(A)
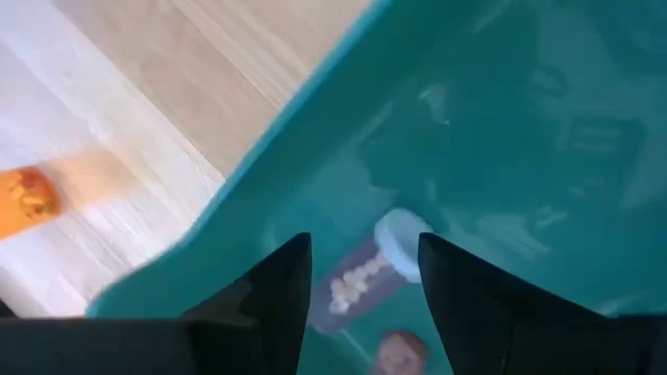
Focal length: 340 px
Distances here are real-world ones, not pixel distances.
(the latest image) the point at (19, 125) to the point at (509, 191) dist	11 inches
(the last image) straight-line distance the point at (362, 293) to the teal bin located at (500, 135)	3 inches
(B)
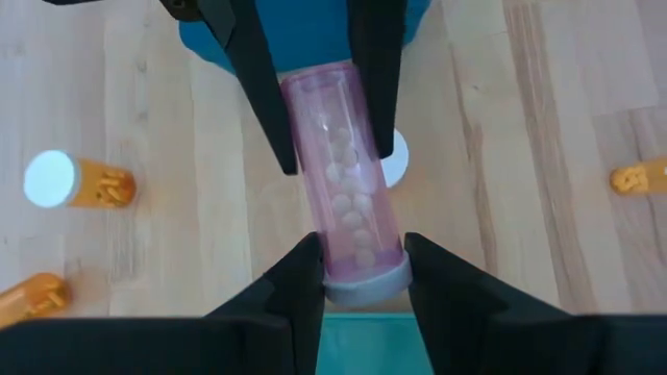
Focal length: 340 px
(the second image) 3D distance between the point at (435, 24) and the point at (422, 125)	3 inches
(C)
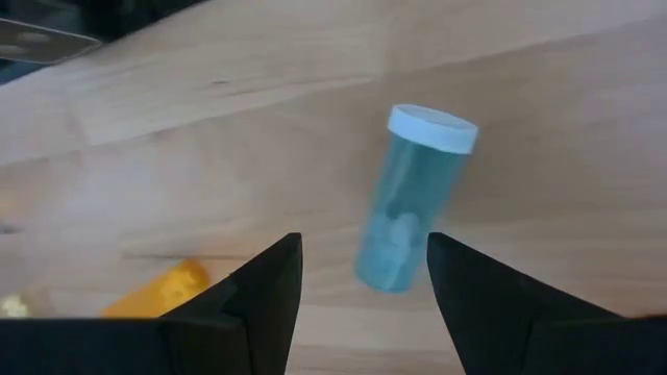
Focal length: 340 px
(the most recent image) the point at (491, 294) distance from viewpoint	3 inches
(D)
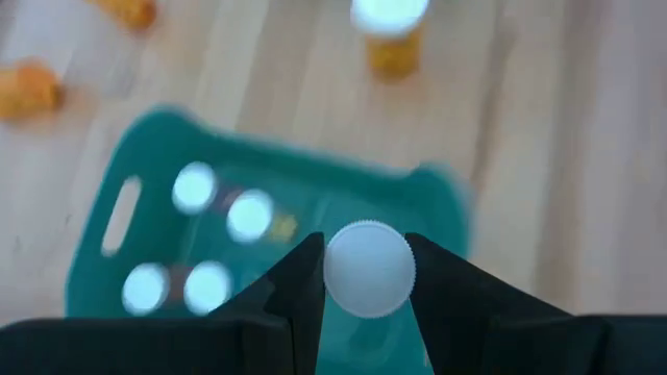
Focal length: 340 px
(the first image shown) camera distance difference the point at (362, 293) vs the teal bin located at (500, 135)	1 inch
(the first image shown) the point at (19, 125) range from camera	8 inches
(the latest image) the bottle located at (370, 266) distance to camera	4 inches
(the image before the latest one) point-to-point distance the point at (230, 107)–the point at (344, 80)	2 inches
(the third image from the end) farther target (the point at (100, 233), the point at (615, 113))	The point at (100, 233)
